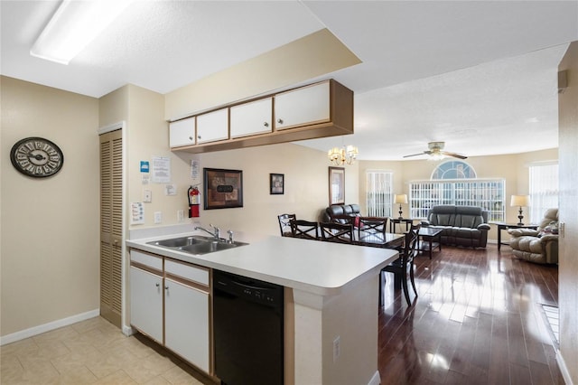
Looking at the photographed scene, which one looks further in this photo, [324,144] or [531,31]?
[324,144]

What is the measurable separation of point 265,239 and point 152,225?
116 cm

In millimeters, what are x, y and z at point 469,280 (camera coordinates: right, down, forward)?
(2823, 1380, 4359)

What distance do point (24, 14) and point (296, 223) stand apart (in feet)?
10.1

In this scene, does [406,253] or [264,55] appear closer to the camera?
[264,55]

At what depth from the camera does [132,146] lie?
2680 millimetres

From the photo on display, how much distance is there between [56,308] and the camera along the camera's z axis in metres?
2.84

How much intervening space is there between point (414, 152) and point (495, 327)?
5226 mm

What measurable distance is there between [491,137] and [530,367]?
436 cm

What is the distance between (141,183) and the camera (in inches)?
107

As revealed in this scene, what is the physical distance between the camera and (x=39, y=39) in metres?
1.91

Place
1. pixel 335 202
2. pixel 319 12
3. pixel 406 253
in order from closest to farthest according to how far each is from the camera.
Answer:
1. pixel 319 12
2. pixel 406 253
3. pixel 335 202

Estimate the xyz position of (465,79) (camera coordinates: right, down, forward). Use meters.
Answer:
(1.67, -1.07, 2.63)

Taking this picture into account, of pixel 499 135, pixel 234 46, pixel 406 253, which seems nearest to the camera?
pixel 234 46

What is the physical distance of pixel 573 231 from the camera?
1.79m

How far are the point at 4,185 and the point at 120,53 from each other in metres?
1.69

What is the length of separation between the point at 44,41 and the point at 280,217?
3.73m

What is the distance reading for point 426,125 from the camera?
4363 millimetres

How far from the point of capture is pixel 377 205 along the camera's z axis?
9102mm

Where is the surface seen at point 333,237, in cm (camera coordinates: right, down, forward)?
(55, 55, 345)

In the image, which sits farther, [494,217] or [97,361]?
[494,217]

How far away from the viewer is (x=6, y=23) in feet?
5.82

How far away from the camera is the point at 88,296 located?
121 inches
